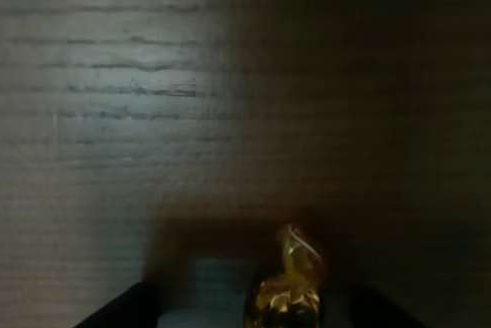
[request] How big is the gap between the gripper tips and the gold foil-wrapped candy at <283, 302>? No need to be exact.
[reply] 2 centimetres.
